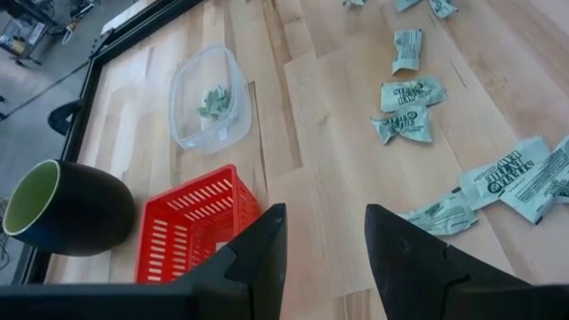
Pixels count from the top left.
The real-world distance between the spot at pixel x=500, y=100 and the spot at pixel x=11, y=61 is approximately 506.9 cm.
The spot at pixel x=412, y=37 is at a depth of 32.2 cm.
The spot at pixel x=92, y=6 sits 359.4 cm from the camera.
